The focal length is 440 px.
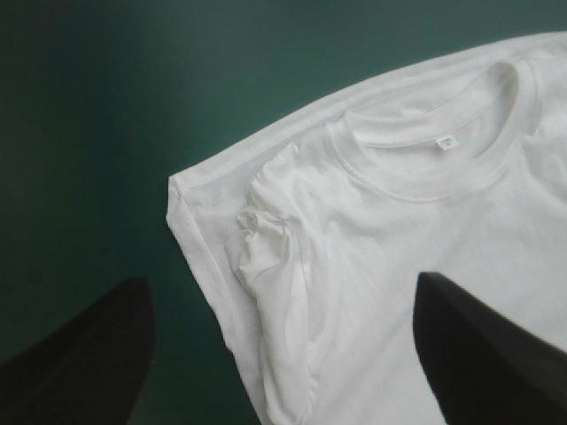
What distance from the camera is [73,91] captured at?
1.292 ft

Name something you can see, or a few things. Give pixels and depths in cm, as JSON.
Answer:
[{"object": "shirt", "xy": [399, 230], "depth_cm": 37.5}, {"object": "small label", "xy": [447, 141], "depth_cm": 39.1}]

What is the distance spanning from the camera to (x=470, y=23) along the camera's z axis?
1.384ft

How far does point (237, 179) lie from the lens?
15.02 inches

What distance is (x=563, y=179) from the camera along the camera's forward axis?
15.50 inches

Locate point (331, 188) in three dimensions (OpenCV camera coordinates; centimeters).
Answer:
(4.5, -0.2, 37.8)

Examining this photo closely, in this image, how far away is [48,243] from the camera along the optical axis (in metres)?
0.366

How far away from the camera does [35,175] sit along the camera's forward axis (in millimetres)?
377

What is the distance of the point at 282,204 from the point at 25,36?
283mm

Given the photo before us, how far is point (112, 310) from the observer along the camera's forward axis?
0.316 ft

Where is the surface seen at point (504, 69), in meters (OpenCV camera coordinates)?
(0.204, -0.110, 0.402)

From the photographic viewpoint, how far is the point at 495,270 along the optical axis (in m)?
0.374

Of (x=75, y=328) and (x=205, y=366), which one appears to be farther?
(x=205, y=366)

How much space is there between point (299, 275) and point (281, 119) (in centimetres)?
14.2

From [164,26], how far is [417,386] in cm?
37.8

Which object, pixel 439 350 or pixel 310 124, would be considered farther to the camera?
pixel 310 124

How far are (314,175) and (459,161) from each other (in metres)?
0.130
